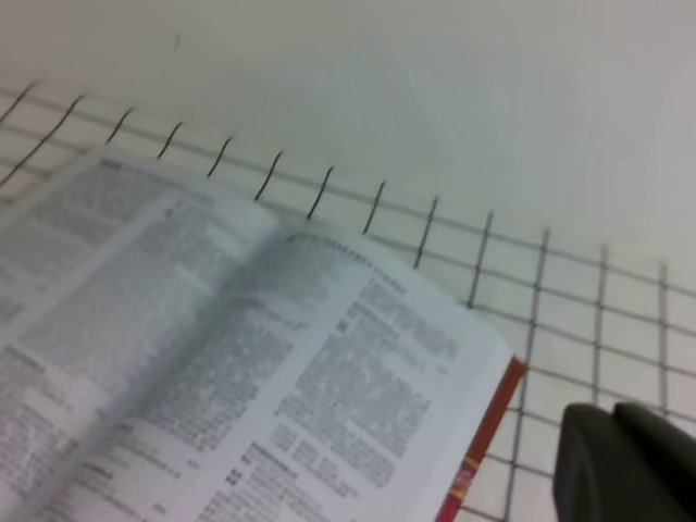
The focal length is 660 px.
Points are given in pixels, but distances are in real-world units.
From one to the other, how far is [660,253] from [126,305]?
416 mm

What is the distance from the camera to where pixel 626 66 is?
1.361ft

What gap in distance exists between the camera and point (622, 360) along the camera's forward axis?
18.82 inches

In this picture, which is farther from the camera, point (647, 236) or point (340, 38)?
point (647, 236)

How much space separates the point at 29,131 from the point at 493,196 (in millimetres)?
380

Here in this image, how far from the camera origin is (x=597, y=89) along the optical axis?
43.5cm

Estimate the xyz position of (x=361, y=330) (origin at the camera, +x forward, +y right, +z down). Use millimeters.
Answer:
(415, 16, 31)

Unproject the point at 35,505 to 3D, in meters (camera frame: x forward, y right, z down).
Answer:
(0.348, -0.157, 0.118)

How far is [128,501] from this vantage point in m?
0.336

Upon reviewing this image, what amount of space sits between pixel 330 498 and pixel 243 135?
1.057ft

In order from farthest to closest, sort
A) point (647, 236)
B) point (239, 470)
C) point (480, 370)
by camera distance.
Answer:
point (647, 236) > point (480, 370) > point (239, 470)

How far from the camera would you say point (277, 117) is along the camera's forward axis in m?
0.537

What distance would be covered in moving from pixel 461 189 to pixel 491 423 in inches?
8.39

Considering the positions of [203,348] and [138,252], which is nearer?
[203,348]

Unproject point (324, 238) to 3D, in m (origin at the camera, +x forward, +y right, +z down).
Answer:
(0.472, -0.008, -0.030)

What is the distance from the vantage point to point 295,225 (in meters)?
0.517

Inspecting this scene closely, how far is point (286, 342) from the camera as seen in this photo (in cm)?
39.8

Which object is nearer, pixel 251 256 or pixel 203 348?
pixel 203 348

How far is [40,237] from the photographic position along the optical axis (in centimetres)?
48.0

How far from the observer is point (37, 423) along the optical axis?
38.4 cm

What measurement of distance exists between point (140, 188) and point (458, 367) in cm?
28.0

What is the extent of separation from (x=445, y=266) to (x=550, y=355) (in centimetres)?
10.2

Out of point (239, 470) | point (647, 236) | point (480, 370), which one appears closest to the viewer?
point (239, 470)
